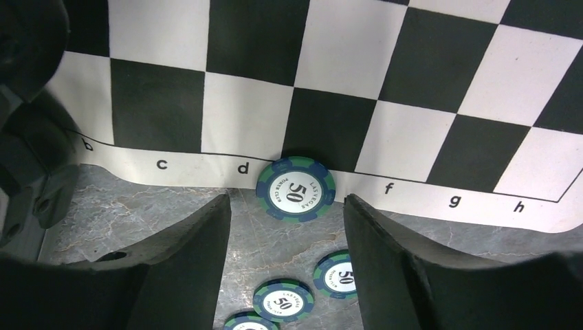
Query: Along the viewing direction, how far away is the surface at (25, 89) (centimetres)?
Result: Looks like 7.7 cm.
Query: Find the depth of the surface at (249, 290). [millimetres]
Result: 190 mm or so.
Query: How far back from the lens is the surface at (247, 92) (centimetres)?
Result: The surface at (247, 92) sits about 12.6 cm away.
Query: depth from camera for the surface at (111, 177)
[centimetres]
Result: Maybe 14.9 cm.
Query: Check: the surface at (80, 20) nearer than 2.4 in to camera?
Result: Nope
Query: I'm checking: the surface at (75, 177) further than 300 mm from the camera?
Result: Nope
